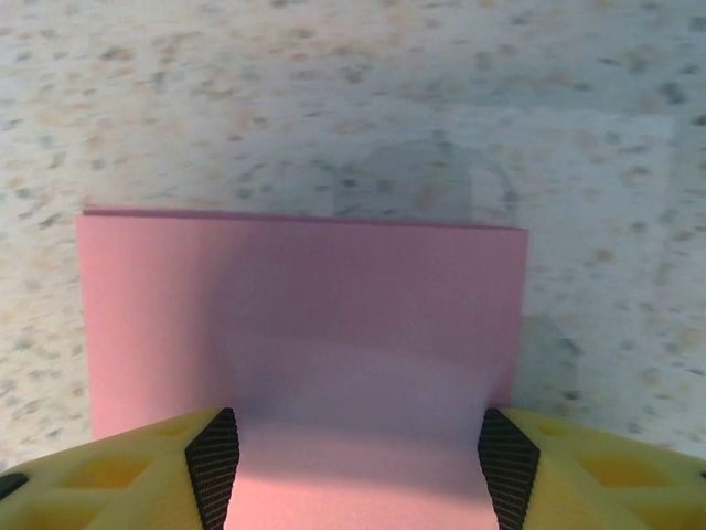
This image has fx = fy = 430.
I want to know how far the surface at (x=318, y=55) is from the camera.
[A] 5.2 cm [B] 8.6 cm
[B] 8.6 cm

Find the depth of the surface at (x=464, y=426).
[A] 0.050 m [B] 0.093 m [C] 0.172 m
[B] 0.093 m

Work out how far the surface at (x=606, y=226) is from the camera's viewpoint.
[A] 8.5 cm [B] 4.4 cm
[A] 8.5 cm

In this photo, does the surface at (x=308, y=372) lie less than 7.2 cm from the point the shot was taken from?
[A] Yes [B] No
[B] No

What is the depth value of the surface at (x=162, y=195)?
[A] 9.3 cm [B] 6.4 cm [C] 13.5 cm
[A] 9.3 cm

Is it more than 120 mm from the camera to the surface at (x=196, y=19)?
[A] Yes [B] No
[B] No

